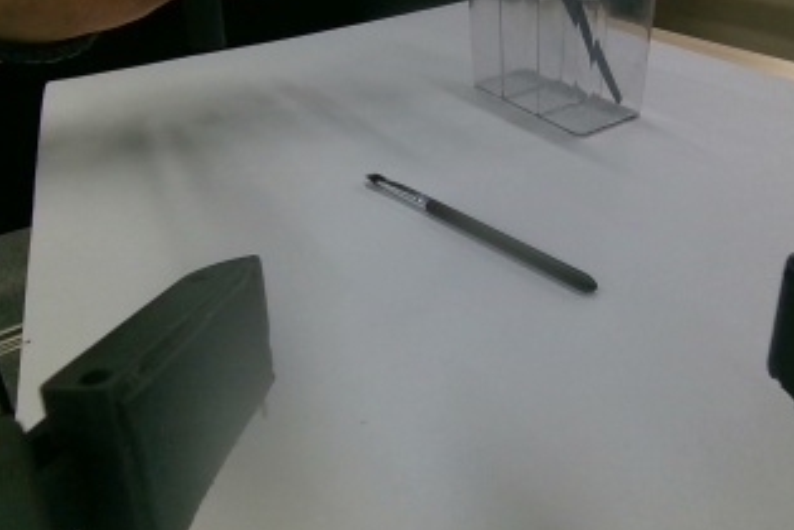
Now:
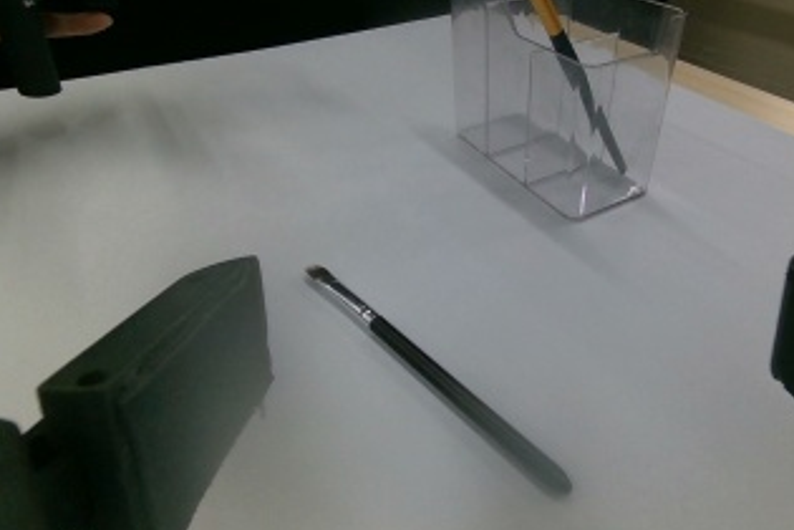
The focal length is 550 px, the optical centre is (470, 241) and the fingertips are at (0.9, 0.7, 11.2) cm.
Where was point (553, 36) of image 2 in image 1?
out of view
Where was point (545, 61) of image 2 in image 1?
[551, 4]
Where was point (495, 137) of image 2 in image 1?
[509, 85]
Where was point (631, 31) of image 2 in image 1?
out of view
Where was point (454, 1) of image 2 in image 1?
out of view
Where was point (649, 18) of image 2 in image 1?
out of view
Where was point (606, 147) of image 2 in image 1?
[603, 79]
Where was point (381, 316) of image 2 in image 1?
[435, 200]
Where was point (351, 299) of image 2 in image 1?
[407, 191]
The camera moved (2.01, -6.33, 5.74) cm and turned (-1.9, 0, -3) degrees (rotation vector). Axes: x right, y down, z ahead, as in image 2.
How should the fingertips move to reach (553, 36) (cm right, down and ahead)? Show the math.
Match in image 1: out of view, so can't triangulate
Estimated depth ≈ 24.7 cm
Right of the camera = (x − centre x) × depth / focal length = (553 − 470) × 24.7 / 550 = 3.7 cm
Down from the camera = (y − centre y) × depth / focal length = (36 − 241) × 24.7 / 550 = -9.2 cm
Offset = (right, down, depth) − fingertips = (3.7, -9.2, 24.7) − (0.9, 0.7, 11.2) = (2.8, -9.9, 13.5) cm
Is that point where the fingertips would close? no
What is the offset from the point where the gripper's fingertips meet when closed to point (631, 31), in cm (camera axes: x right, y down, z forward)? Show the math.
Match in image 1: out of view, so can't triangulate
Estimated depth ≈ 27.6 cm
Right of the camera = (x − centre x) × depth / focal length = (631 − 470) × 27.6 / 550 = 8.1 cm
Down from the camera = (y − centre y) × depth / focal length = (31 − 241) × 27.6 / 550 = -10.5 cm
Offset = (right, down, depth) − fingertips = (8.1, -10.5, 27.6) − (0.9, 0.7, 11.2) = (7.2, -11.2, 16.4) cm
Is that point where the fingertips would close? no
